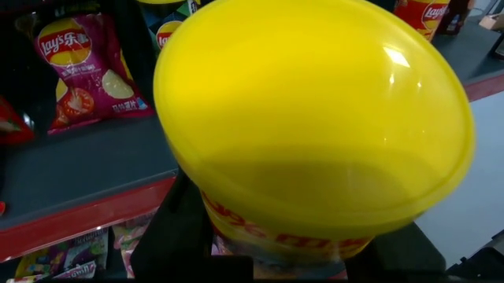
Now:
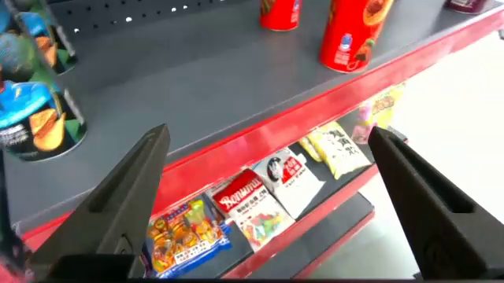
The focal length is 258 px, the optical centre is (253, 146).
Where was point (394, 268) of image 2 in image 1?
out of view
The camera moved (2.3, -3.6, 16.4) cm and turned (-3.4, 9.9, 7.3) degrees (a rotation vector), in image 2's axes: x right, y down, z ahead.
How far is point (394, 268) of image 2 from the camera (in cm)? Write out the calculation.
In image 1: out of view, so can't triangulate
Depth ≈ 109.1 cm
